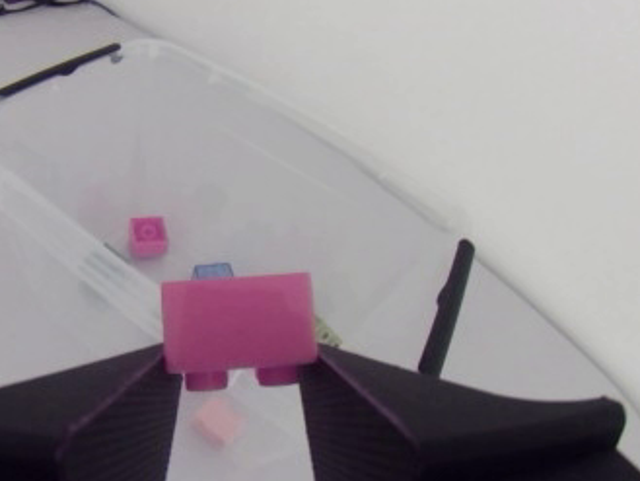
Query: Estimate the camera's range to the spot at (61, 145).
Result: Maybe 26.8 cm.
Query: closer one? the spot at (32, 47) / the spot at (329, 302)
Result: The spot at (329, 302), I think.
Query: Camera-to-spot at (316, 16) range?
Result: Approximately 52.9 cm.
